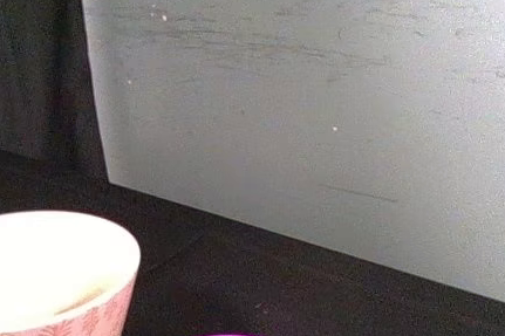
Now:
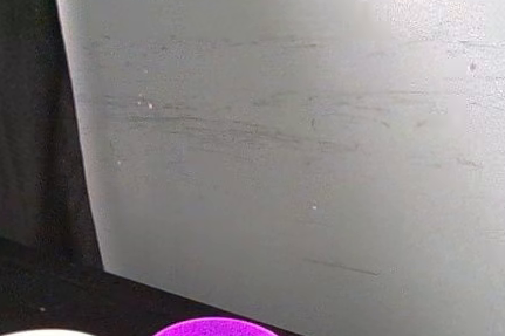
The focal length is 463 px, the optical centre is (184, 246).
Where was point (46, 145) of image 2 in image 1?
[52, 59]
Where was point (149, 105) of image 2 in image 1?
[163, 17]
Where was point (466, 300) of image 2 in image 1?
[489, 228]
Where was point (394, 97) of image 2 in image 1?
[432, 2]
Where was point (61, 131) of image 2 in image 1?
[68, 44]
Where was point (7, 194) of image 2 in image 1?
[12, 112]
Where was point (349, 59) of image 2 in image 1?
out of view
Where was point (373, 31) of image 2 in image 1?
out of view
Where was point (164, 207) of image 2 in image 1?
[175, 130]
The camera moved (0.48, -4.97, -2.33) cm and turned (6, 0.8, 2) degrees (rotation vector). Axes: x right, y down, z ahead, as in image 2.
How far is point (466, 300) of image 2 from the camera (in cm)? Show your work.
In image 1: (489, 228)
Lens distortion: small
Corrected for the turn = (489, 228) rotated by (-6, -0.8, -2) degrees = (480, 266)
Shift in y = 266 - 300 = -34 px
Pixels from centre = 266 - 246 = 20 px
Depth = (focal length * move down - pixels from centre * move ahead) / shift = (463 * (-4.97) - 20 * (-2.33)) / (-34) = (-2301.11 - (-46.6)) / (-34) = -2254.51 / (-34) = 66.3 cm
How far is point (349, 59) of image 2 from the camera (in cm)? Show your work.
In image 1: out of view, so can't triangulate
Depth: about 63.8 cm
